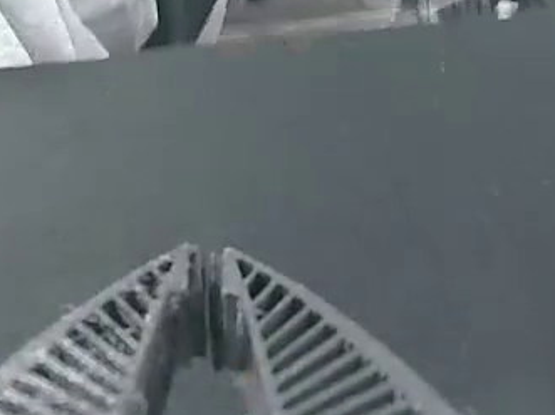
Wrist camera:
Operator: If you measured from the camera, would the spot at pixel (218, 134) or the spot at pixel (547, 208) be closer?
Robot: the spot at pixel (547, 208)
Operator: I'm trying to figure out if the spot at pixel (515, 345) or the spot at pixel (381, 67) is closer to the camera. Which?
Robot: the spot at pixel (515, 345)
Operator: Depth estimate for the spot at pixel (46, 77), please.
Robot: 53.4cm
